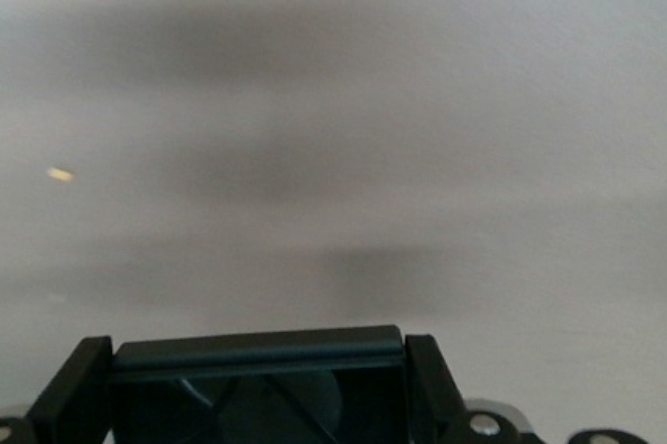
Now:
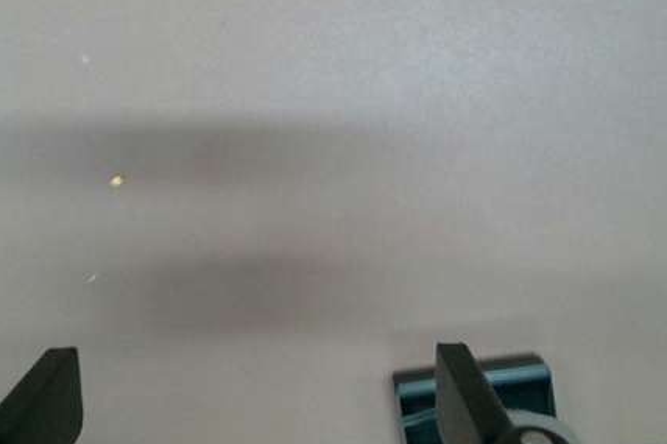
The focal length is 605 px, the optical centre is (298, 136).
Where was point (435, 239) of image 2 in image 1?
[504, 211]
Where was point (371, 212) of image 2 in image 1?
[410, 184]
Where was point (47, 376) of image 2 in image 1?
on the gripper
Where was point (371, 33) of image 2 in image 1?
out of view
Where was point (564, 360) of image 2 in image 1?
out of view
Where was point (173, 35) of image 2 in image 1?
out of view
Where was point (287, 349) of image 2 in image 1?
hidden
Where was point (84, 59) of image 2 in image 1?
out of view
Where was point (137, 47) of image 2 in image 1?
out of view
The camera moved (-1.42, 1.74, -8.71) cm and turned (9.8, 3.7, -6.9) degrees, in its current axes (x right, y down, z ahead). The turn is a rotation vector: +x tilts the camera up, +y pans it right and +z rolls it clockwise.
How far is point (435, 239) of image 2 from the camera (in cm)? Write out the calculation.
Same point in image 1: (504, 211)
Lens distortion: small
Corrected for the turn = (504, 211) rotated by (-9.8, -3.7, 6.9) degrees = (452, 339)
Parallax in y = 339 − 239 = 100 px
Pixels from centre = 339 − 136 = 203 px
Depth = (focal length × move down − pixels from centre × move ahead) / parallax = (605 × 1.74 − 203 × (-8.71)) / 100 = (1052.7 − (-1768.13)) / 100 = 2820.83 / 100 = 28.2 cm
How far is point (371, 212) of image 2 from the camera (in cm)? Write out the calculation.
Same point in image 1: (410, 184)
Lens distortion: small
Corrected for the turn = (410, 184) rotated by (-9.8, -3.7, 6.9) degrees = (360, 301)
Parallax in y = 301 − 212 = 89 px
Pixels from centre = 301 − 136 = 165 px
Depth = (focal length × move down − pixels from centre × move ahead) / parallax = (605 × 1.74 − 165 × (-8.71)) / 89 = (1052.7 − (-1437.15)) / 89 = 2489.85 / 89 = 28.0 cm
